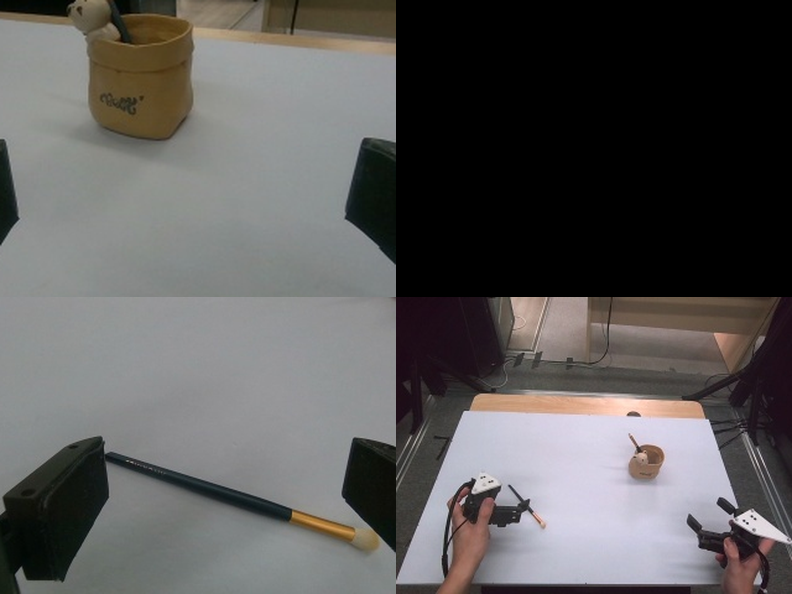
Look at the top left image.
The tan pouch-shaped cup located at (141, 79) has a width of 3 in.
